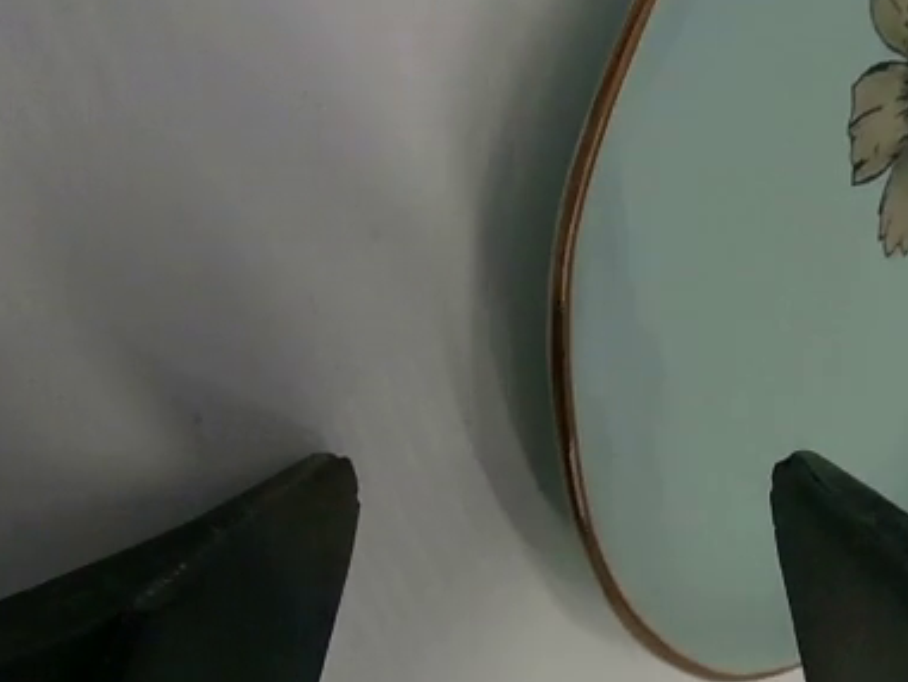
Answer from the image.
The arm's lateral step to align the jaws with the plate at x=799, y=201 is five centimetres right.
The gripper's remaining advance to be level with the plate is eight centimetres.
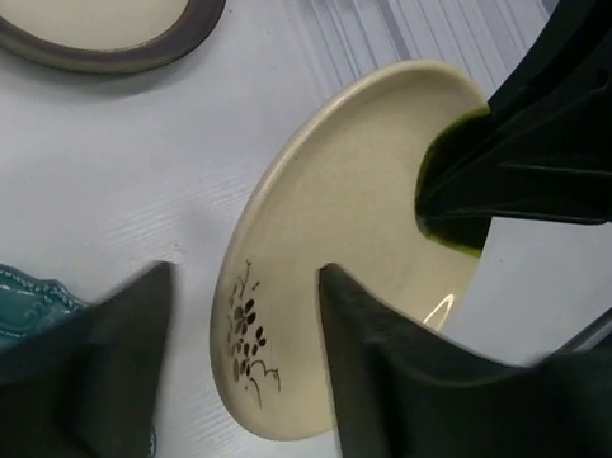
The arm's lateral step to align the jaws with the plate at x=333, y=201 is three centimetres right.
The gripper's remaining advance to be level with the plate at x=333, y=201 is four centimetres.
